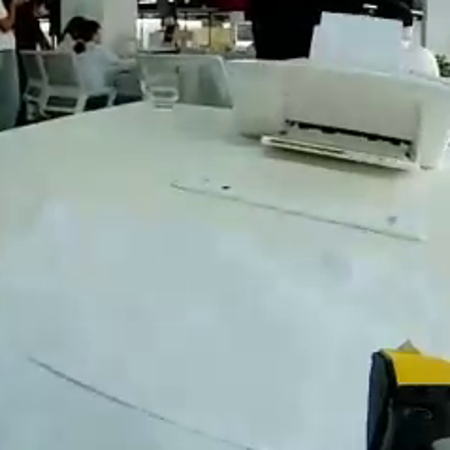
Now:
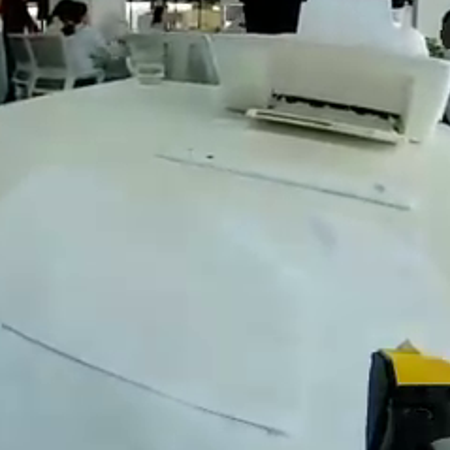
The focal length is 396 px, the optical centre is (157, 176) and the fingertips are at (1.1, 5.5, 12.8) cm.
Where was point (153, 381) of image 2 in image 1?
[169, 411]
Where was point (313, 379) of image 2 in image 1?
[323, 410]
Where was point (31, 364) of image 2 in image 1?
[56, 397]
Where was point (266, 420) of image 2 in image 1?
out of view
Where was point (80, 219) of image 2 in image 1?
[99, 251]
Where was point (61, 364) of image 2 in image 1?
[85, 397]
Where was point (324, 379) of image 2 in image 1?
[335, 409]
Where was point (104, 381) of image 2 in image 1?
[125, 413]
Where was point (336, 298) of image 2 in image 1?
[348, 330]
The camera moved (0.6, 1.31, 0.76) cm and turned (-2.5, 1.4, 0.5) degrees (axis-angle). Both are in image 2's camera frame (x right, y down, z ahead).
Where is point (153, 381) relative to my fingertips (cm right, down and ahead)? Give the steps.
Same point in image 1: (169, 411)
Lens distortion: too large to triangulate
Estimated depth ≈ 16.0 cm
Right of the camera ≈ -0.2 cm
Down from the camera ≈ 9.2 cm
Offset = (right, down, depth) − fingertips = (-0.2, 9.2, 16.0) − (1.1, 5.5, 12.8) = (-1.3, 3.7, 3.2) cm
Is that point where the fingertips would close? no
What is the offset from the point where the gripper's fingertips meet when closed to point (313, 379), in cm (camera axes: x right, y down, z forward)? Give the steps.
Same point in image 1: (323, 410)
Lens distortion: too large to triangulate
Estimated depth ≈ 15.6 cm
Right of the camera ≈ 7.2 cm
Down from the camera ≈ 9.5 cm
Offset = (right, down, depth) − fingertips = (7.2, 9.5, 15.6) − (1.1, 5.5, 12.8) = (6.1, 4.0, 2.8) cm
Is that point where the fingertips would close? no
